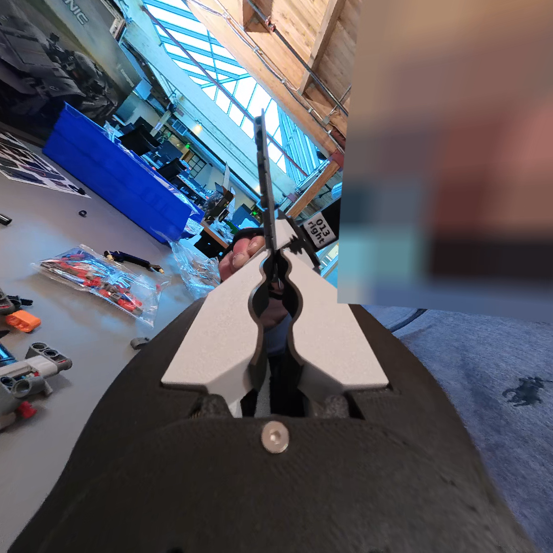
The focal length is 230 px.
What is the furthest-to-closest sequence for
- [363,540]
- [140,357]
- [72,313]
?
[72,313], [140,357], [363,540]

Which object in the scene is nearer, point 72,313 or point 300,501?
point 300,501

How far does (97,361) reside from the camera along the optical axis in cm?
17.2

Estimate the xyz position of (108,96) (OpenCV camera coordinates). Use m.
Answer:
(-0.404, -0.435, 0.559)

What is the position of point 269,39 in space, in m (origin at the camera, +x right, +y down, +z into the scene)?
(-0.116, -3.745, 3.659)

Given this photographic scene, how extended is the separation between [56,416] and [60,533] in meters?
0.13

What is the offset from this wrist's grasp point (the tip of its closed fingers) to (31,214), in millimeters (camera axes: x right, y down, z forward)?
(-273, -53, 107)

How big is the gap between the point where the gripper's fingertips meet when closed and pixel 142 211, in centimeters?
45.1

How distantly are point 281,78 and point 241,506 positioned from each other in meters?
4.81

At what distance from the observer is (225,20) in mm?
3604

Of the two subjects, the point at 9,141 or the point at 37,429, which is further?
the point at 9,141

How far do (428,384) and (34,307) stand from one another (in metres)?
0.24

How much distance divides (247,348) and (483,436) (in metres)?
0.19

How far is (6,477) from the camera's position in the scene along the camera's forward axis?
0.323 feet

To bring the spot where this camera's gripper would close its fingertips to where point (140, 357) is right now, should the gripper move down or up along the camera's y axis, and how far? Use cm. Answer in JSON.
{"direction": "down", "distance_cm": 4.0}

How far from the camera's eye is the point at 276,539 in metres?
0.04

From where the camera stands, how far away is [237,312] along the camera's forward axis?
0.286 feet

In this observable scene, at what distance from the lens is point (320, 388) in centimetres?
6.7

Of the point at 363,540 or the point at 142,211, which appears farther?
the point at 142,211

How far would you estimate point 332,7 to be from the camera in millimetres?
2402

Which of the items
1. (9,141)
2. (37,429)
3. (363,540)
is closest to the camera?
(363,540)

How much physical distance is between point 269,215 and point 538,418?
0.21 metres

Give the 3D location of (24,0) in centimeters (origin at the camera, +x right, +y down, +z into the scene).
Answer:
(-36.0, -39.4, 33.1)

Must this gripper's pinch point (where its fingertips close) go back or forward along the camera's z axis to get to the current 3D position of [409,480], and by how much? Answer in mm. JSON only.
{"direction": "back", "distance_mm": 108}

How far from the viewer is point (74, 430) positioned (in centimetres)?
12.8

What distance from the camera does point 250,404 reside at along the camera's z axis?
10.18 inches

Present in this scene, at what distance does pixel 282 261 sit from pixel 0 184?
0.36m
